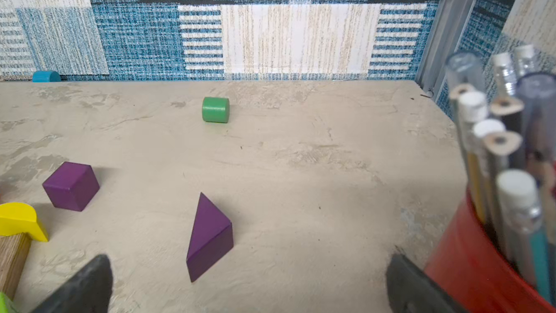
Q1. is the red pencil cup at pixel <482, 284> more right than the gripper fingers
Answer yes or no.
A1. Yes.

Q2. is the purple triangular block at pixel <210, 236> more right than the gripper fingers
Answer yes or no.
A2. No.

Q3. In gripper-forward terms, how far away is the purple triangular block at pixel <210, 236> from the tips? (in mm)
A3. About 84 mm, forward only.

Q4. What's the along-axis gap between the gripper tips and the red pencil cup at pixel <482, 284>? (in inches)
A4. 0.3 in along the approach axis.

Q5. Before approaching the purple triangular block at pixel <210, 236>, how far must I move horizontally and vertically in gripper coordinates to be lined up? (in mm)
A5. Shift 30 mm to the left and 77 mm down.

